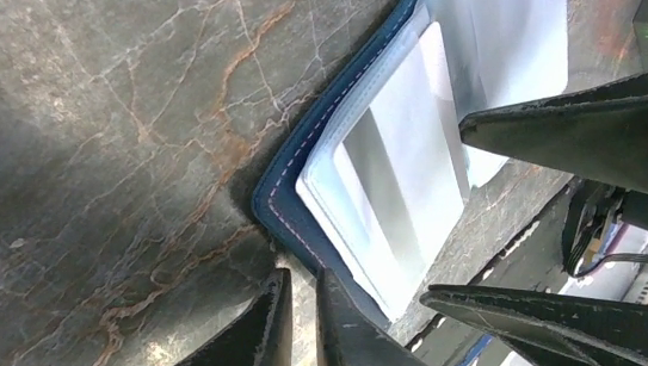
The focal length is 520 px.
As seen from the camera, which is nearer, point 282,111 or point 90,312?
point 90,312

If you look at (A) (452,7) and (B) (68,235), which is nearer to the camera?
(B) (68,235)

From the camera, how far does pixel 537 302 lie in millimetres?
138

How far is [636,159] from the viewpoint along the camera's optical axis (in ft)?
0.558

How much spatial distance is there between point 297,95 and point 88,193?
0.056 meters

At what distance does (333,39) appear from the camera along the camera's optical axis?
134mm

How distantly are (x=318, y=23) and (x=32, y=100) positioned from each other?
0.068 meters

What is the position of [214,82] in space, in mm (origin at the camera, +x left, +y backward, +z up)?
(23, -111, 21)

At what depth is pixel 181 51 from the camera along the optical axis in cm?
10.3

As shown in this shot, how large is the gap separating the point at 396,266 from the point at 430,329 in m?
0.094

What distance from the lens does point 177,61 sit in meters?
0.103

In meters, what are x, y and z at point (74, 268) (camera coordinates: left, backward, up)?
(0.050, -0.100, -0.017)

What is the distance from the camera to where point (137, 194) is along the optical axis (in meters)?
0.106

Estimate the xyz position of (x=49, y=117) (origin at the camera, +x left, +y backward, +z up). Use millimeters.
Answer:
(47, -88, 11)

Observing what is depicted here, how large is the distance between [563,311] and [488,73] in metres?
0.084

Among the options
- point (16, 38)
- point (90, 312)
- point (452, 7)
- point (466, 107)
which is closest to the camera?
point (16, 38)

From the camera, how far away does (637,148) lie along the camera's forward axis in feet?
0.538

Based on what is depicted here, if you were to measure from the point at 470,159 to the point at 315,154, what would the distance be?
0.293 ft

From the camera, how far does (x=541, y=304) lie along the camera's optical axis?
138 mm

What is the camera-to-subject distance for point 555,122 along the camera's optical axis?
0.532 ft

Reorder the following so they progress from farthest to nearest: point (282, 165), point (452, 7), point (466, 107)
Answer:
point (466, 107) → point (452, 7) → point (282, 165)

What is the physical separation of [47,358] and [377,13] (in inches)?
4.57

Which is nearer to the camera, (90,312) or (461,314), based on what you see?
(90,312)
